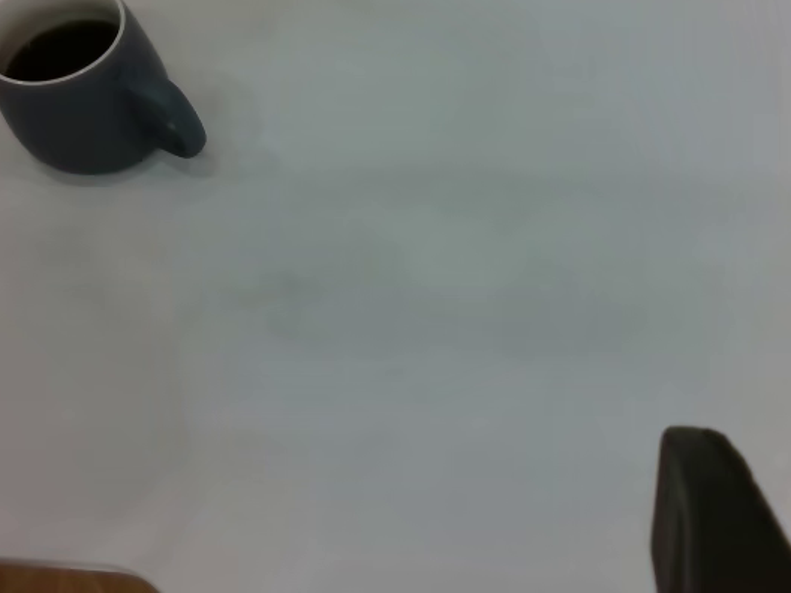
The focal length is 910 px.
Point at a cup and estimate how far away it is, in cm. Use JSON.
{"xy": [80, 99], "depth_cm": 50.6}
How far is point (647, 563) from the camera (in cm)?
45.0
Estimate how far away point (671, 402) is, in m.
0.491
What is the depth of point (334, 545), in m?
0.455
